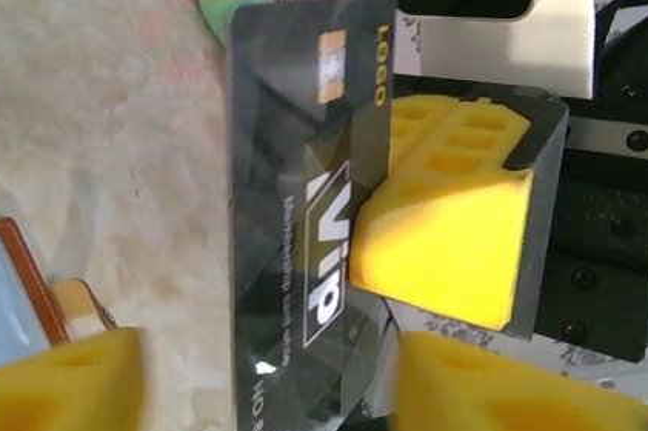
Operator: How far in front of the end effector tip, along its axis, is the card at <308, 60>?
A) 0.074 m
B) 0.037 m
C) 0.146 m
D) 0.019 m
Robot: D
Operator: Hey, is the hand aimed at the card at <308, 60> to within about 0.02 m?
A) Yes
B) No
Robot: B
